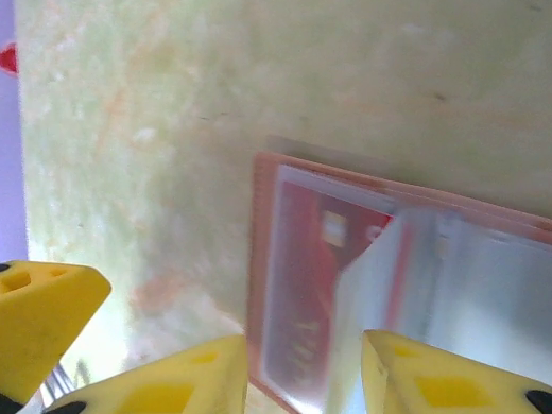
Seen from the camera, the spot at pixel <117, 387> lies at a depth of 2.8 inches.
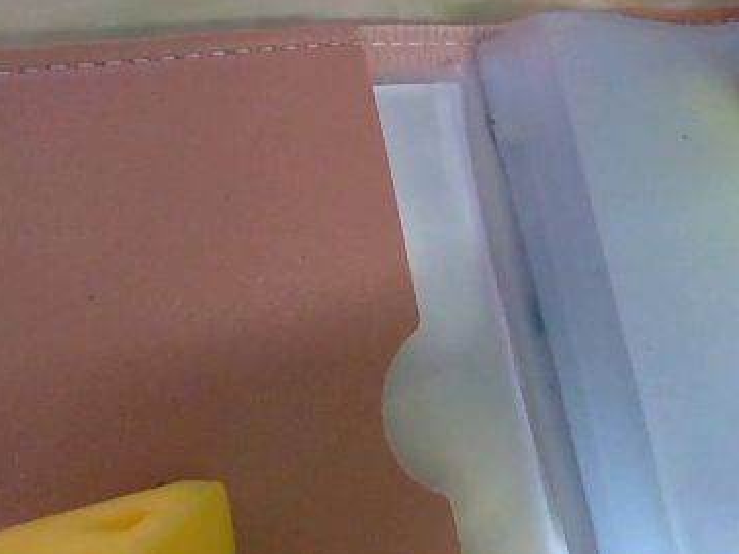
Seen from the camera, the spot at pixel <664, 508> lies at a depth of 4.2 inches.
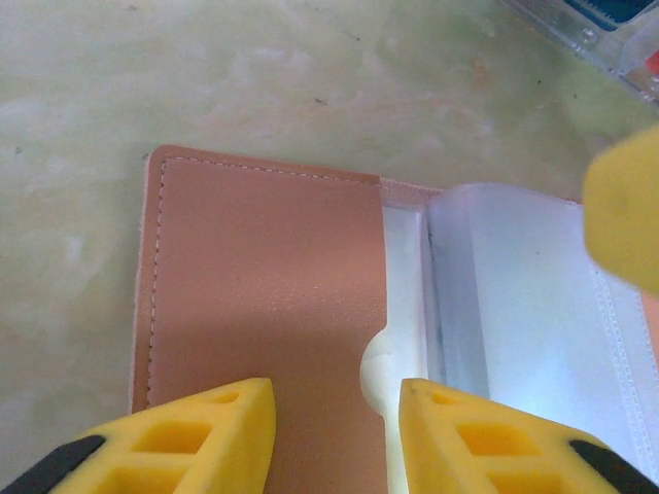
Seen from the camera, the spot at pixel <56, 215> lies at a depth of 3.8 inches.
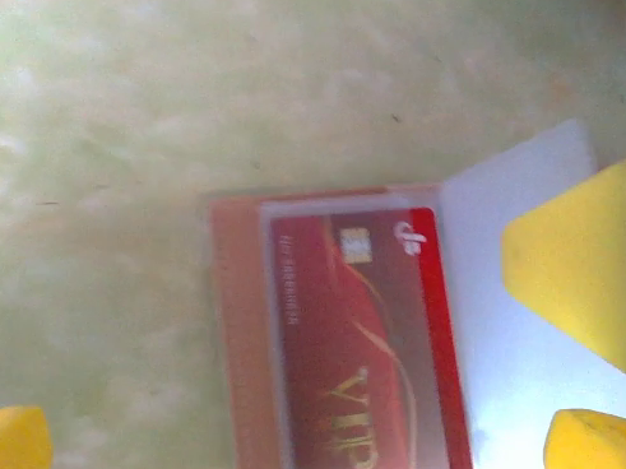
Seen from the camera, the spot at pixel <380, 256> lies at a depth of 6.3 inches.
